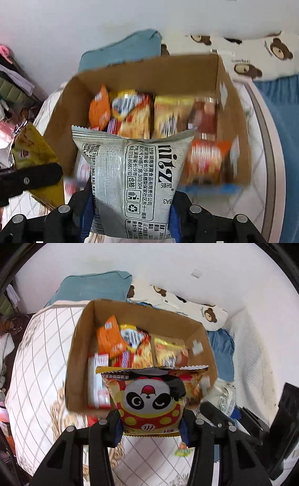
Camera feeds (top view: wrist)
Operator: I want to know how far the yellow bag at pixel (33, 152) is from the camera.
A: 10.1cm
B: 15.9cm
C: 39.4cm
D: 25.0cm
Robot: A
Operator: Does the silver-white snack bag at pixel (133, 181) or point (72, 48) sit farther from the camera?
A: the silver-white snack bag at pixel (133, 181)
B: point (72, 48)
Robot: B
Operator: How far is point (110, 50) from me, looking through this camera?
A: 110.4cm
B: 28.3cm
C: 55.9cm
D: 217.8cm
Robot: A
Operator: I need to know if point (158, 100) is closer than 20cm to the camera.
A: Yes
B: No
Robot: B
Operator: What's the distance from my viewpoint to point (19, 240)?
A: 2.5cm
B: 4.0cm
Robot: B
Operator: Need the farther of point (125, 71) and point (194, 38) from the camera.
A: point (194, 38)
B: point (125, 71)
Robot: A
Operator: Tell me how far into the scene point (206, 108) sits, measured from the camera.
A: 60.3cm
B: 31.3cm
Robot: B
